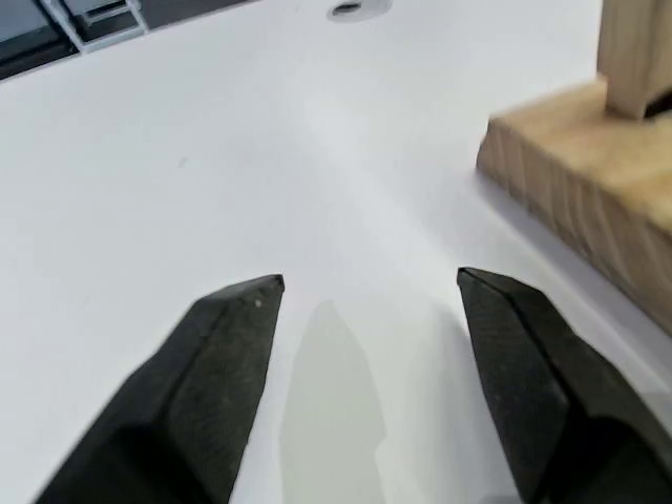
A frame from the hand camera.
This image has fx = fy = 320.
Estimate the distance between the camera and pixel (647, 347). Report lengths in m. Number only.
Answer: 0.100
Ranking pixel (508, 144) and pixel (573, 167) by distance from the camera, which comes out farther?
Answer: pixel (508, 144)
In this image, which is closer: pixel (568, 144) or pixel (355, 25)?
Answer: pixel (568, 144)
Please determine how far apart pixel (355, 25) and pixel (359, 370) are. Report lengths in m. Number only.
Answer: 0.321
Camera distance of pixel (359, 370) in m? Number only.
Answer: 0.109
